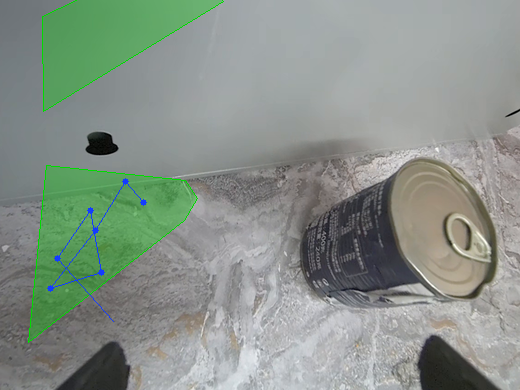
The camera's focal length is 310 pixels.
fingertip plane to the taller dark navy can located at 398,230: 2.6 inches
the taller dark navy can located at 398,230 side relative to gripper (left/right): Right
